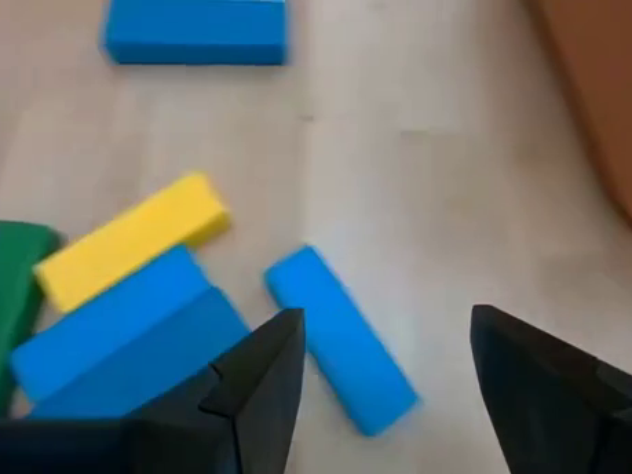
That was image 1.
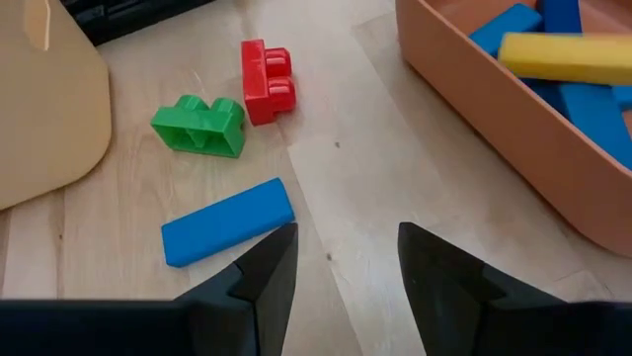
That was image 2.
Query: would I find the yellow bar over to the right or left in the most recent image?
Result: Right.
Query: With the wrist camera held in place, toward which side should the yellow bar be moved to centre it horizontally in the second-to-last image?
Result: Right.
